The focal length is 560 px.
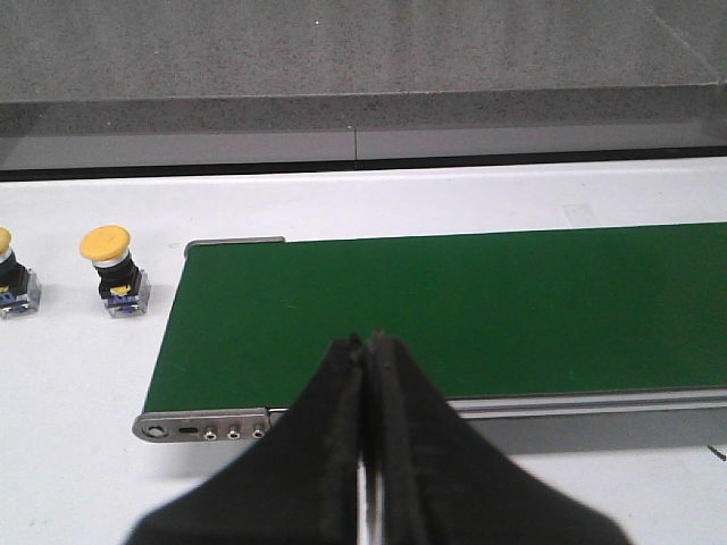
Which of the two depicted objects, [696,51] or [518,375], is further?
[696,51]

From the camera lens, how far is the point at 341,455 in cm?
7.5

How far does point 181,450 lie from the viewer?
39.2cm

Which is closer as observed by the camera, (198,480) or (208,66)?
(198,480)

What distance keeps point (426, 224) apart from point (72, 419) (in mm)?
349

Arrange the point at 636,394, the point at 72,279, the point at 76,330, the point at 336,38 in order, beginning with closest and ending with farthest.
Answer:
the point at 636,394 < the point at 76,330 < the point at 72,279 < the point at 336,38

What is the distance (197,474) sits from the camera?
379 millimetres

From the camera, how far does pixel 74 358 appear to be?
45.2 cm

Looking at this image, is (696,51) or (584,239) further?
(696,51)

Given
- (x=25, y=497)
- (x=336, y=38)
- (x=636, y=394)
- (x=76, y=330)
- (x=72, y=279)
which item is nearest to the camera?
(x=636, y=394)

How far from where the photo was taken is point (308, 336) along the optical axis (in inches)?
14.82

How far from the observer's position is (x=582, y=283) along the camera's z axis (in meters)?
0.41

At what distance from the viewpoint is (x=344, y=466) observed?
73 mm

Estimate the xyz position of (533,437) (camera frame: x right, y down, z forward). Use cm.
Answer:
(11.9, 13.4, 39.4)

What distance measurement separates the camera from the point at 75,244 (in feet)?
1.81

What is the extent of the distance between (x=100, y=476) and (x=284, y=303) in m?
0.17

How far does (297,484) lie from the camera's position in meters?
0.07

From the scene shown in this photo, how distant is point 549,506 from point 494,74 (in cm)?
58.3

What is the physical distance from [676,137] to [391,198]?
12.81 inches

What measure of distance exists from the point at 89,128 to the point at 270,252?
0.29 m

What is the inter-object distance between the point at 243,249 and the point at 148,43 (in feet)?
1.20

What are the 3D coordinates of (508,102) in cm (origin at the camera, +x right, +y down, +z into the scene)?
(14.9, -14.9, 57.8)

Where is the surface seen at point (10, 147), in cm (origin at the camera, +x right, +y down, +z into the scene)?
(-38.2, -10.8, 60.7)
